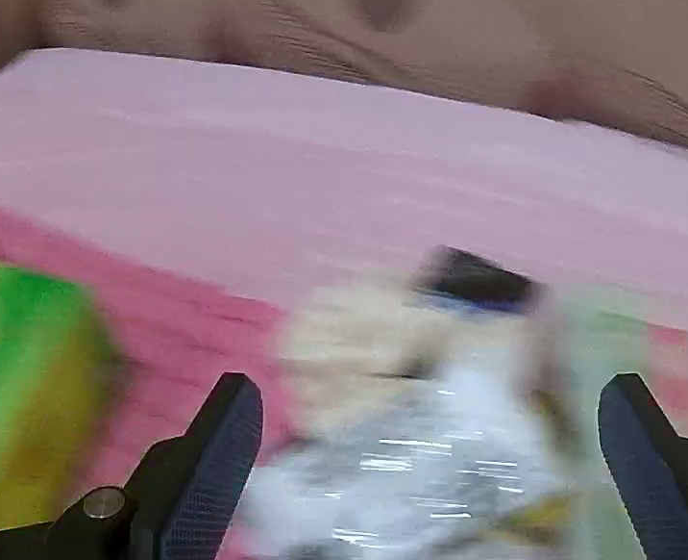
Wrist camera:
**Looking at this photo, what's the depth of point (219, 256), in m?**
0.346 m.

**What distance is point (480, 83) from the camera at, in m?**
Point (480, 83) sits about 0.378 m away.

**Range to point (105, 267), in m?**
The camera is 0.348 m from point (105, 267).

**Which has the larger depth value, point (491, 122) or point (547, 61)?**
Point (491, 122), it's more distant.

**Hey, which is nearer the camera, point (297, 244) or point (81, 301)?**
Point (81, 301) is the nearer one.

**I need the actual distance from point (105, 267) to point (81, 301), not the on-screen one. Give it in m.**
My estimate is 0.105 m.

